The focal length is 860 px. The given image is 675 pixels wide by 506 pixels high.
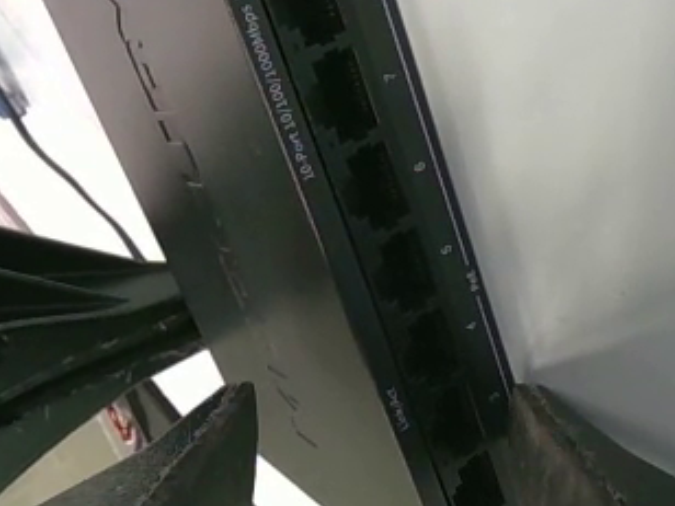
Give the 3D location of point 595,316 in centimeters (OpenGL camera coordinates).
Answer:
(3.7, -0.9, -11.9)

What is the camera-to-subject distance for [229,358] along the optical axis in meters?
0.21

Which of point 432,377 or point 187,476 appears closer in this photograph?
point 187,476

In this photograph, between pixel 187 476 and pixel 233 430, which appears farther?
pixel 233 430

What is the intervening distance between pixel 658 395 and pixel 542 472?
19 mm

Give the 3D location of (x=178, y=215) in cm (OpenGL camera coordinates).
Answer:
(-3.5, 0.8, -19.4)

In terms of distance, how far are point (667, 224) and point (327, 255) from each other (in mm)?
53

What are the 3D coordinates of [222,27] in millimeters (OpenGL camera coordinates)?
(-17, 33, -128)

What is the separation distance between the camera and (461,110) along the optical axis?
125 millimetres

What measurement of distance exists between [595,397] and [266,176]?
0.06m

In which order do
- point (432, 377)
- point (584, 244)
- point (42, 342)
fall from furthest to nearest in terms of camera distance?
point (42, 342) → point (432, 377) → point (584, 244)

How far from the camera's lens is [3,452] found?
20.4cm

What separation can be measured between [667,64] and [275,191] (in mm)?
67

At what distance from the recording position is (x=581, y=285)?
11.9cm

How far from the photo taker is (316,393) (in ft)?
0.54

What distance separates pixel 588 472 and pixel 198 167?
97mm

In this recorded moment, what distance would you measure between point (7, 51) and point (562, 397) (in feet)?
1.26

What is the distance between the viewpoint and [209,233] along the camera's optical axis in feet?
0.59

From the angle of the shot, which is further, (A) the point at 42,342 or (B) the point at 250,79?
(A) the point at 42,342

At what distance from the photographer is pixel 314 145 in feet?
0.43

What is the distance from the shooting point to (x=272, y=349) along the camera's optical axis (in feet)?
0.58

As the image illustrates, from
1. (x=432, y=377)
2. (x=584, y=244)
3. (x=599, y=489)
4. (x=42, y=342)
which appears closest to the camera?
(x=599, y=489)

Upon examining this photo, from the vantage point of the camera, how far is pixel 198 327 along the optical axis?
0.24 meters
